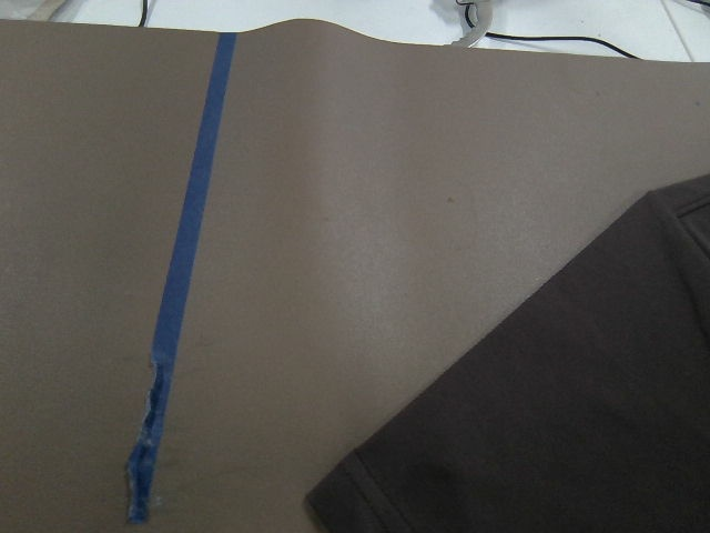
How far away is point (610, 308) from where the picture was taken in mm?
227

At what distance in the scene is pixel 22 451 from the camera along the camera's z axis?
0.181 m

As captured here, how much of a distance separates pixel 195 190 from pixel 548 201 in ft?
0.562

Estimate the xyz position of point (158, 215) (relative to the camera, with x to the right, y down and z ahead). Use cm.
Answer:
(-9.0, -2.4, 23.5)

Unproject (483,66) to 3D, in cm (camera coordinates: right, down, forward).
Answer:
(7.5, -12.0, 30.4)

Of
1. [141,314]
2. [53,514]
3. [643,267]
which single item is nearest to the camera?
[53,514]

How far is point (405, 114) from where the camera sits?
0.279 metres

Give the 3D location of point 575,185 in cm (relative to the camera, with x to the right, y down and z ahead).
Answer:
(11.2, -4.2, 26.2)

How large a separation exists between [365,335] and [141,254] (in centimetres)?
10.3

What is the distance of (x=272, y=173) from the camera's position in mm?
252

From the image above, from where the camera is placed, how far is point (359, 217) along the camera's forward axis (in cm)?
24.3

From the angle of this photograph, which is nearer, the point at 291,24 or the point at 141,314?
the point at 141,314

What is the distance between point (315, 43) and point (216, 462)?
0.761 ft

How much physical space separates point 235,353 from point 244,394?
0.056 feet

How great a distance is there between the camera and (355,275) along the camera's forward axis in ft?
0.741

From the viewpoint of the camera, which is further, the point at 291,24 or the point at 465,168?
the point at 291,24

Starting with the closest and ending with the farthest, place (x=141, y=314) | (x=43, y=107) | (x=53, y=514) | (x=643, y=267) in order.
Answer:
(x=53, y=514)
(x=141, y=314)
(x=643, y=267)
(x=43, y=107)

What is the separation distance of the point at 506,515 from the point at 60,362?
17.5 cm

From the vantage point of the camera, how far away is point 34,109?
263 mm

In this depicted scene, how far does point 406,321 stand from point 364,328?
0.018 metres

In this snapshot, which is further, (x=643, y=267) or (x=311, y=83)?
(x=311, y=83)

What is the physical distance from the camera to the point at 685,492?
0.189 meters

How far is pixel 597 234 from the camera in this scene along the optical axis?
24.8cm
